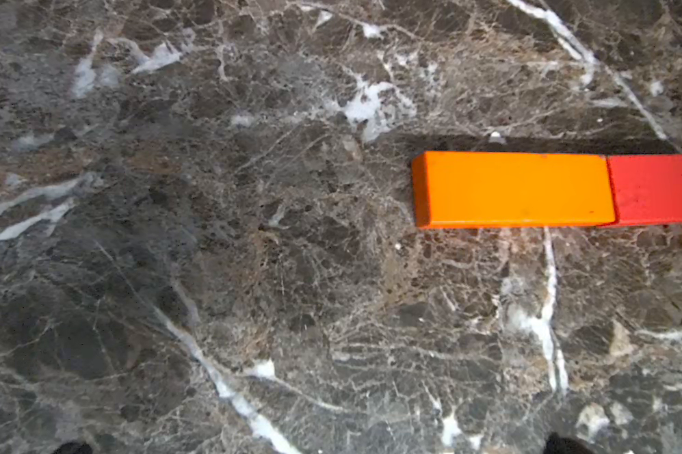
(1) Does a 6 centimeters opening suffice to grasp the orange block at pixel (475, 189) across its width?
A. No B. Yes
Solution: B. Yes
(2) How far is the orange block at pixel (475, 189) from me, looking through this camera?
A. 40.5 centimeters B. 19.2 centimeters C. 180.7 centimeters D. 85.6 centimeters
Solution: B. 19.2 centimeters
